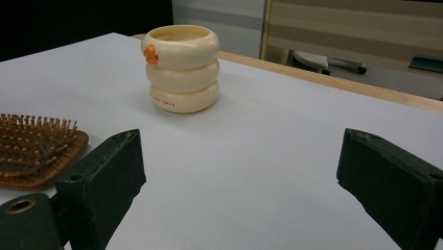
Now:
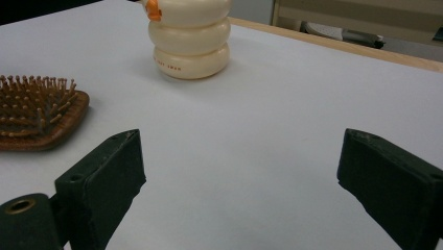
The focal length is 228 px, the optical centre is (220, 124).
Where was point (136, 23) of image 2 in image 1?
[133, 58]
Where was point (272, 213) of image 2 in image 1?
[257, 239]
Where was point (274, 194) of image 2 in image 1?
[259, 221]
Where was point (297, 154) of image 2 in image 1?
[280, 183]
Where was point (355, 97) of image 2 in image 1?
[333, 128]
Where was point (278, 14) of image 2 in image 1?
[267, 43]
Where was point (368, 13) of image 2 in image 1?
[349, 43]
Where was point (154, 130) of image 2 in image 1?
[150, 163]
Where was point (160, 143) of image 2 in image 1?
[155, 175]
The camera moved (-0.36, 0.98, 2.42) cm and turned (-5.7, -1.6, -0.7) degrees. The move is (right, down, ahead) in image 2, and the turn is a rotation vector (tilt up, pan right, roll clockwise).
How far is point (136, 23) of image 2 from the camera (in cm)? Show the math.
Match in image 1: (133, 58)
Lens distortion: small
Corrected for the turn = (133, 58) rotated by (5.7, 1.6, 0.7) degrees = (138, 32)
Parallax in y = 32 − 23 = 9 px, too small to triangulate
Depth by eye ≈ 45.0 cm
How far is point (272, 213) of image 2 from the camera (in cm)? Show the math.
Match in image 1: (257, 239)
Lens distortion: small
Corrected for the turn = (257, 239) rotated by (5.7, 1.6, 0.7) degrees = (261, 213)
Parallax in x = 261 − 272 = -11 px
Pixels from centre = 261 − 220 = 41 px
Depth = (focal length × move right − pixels from centre × move ahead) / parallax = (228 × (-0.36) − 41 × 2.42) / (-11) = (-82.08 − 99.22) / (-11) = -181.3 / (-11) = 16.5 cm
